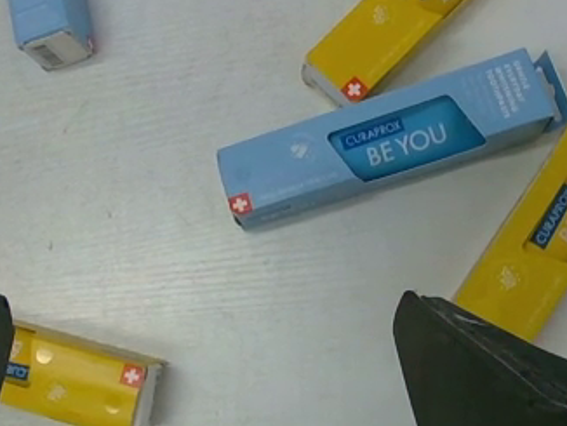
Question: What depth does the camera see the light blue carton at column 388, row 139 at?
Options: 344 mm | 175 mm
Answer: 344 mm

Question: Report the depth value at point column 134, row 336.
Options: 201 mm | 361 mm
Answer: 361 mm

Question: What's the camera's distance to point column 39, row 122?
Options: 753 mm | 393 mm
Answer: 393 mm

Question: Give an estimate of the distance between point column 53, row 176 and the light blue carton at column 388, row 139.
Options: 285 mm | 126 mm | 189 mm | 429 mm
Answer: 189 mm

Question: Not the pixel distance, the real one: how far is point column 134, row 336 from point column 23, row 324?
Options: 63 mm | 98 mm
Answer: 63 mm

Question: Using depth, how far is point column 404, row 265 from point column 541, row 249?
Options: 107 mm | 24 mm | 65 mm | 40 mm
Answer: 65 mm

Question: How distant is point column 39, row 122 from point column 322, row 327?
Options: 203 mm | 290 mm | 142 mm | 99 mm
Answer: 203 mm

